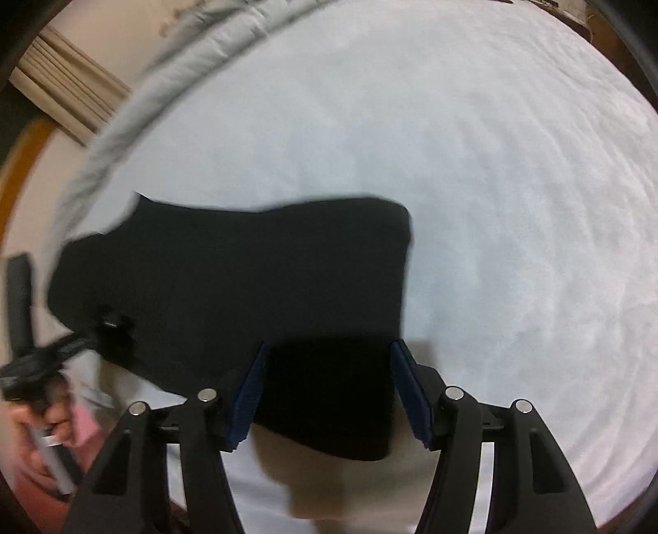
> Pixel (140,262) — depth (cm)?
21.6
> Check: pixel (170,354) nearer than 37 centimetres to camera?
yes
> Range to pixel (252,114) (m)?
0.279
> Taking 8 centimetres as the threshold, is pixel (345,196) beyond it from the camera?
yes
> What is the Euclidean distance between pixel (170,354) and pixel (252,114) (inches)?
12.0
